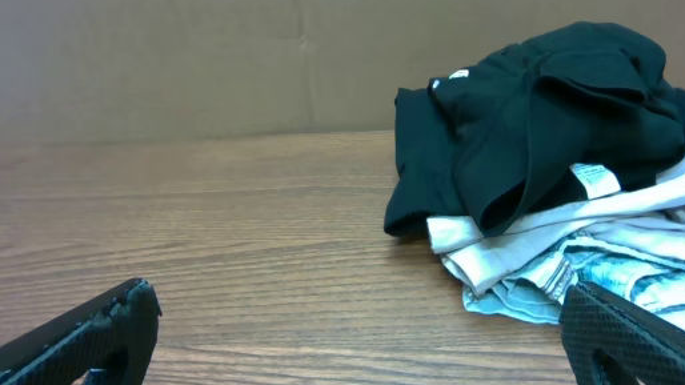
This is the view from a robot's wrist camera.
How far ahead of the fingertips is the black cloth @ (565, 101), measured along the gripper's pointing direction?
A. 40.1 cm B. 75.9 cm C. 21.2 cm
C. 21.2 cm
What left-right shift would put the TCP in line with the black cloth @ (565, 101)?
A. 14.1 cm to the left B. 14.1 cm to the right
B. 14.1 cm to the right
